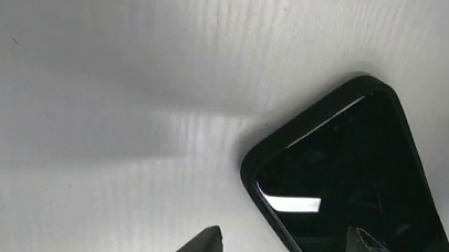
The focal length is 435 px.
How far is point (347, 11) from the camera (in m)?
0.167
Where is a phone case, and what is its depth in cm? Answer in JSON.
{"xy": [358, 83], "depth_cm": 18.0}
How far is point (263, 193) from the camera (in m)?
0.183
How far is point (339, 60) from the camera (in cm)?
17.7
